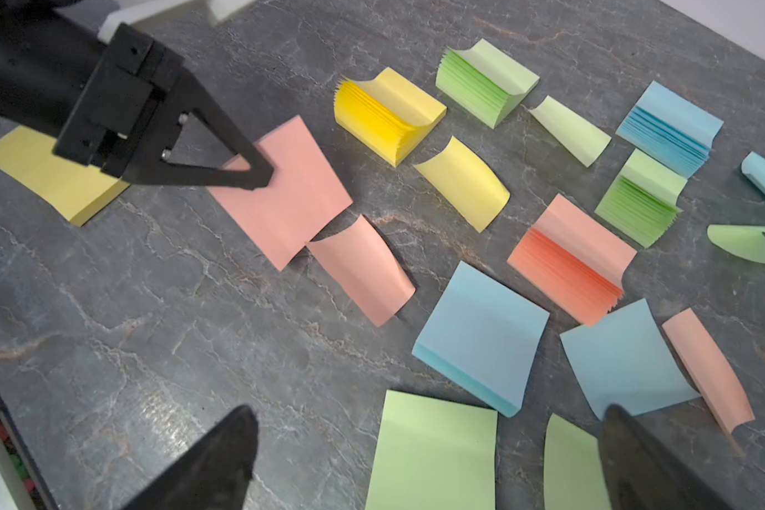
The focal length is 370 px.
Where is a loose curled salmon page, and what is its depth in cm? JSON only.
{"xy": [361, 268], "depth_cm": 30.1}
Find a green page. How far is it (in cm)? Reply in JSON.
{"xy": [576, 486], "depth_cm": 24.5}
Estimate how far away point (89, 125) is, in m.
0.173
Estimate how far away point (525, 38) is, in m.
0.424
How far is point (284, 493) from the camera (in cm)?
23.8
